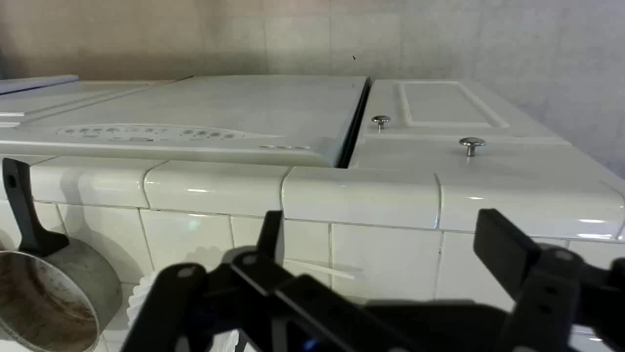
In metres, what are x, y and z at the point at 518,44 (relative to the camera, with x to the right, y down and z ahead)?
(0.626, -0.412, 1.103)

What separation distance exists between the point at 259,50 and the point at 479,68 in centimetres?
73.7

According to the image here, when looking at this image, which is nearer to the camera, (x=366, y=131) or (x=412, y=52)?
(x=366, y=131)

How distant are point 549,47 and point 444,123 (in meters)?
0.744

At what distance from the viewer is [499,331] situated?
0.082m

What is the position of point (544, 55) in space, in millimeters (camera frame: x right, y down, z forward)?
(703, -380, 1100)

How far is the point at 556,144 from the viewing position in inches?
19.79

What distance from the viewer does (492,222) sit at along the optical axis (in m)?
0.143

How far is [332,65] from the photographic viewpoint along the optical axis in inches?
48.59

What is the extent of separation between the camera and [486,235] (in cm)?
15.0

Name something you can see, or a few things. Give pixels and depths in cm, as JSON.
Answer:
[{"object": "white stick", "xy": [322, 269], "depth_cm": 40.0}]

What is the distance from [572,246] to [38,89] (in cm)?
130.8

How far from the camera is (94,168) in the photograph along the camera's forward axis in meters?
0.408

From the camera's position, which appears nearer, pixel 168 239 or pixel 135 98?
pixel 168 239

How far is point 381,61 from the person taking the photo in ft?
3.943

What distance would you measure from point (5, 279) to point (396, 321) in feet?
1.877

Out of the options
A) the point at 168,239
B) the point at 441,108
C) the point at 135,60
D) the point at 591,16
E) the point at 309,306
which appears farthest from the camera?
the point at 135,60

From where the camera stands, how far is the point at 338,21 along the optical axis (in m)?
1.180
